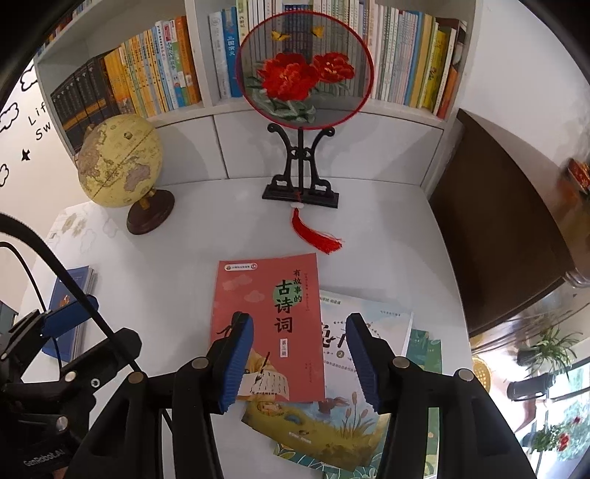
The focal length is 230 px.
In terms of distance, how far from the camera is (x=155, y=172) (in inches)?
13.52

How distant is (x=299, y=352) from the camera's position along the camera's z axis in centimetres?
28.4

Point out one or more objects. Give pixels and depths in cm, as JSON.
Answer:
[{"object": "fan stand", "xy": [301, 192], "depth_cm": 43.9}, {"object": "white book", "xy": [388, 328], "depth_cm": 26.6}, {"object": "red book", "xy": [267, 324], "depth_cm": 31.4}, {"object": "shelf", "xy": [230, 105], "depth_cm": 34.4}]

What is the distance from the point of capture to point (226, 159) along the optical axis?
1.499 feet

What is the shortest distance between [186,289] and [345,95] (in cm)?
39.7

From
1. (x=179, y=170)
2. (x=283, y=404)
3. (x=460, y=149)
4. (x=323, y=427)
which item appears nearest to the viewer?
(x=323, y=427)

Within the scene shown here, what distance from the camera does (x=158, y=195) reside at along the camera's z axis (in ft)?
1.492

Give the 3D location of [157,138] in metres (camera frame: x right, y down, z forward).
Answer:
(-0.263, -0.231, 0.320)

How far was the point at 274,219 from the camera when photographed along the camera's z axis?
0.428m

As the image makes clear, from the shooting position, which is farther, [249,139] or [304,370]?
[249,139]

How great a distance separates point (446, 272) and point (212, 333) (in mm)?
421

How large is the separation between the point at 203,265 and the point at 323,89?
34.6 centimetres

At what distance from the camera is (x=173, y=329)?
315mm

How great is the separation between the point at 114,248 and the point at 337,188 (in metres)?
0.533

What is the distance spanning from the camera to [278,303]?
0.329 meters

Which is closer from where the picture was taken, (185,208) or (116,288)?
(116,288)

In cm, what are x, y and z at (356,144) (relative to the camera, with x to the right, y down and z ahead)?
(12.3, -24.3, 41.5)

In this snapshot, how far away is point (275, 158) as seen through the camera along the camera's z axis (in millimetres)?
458
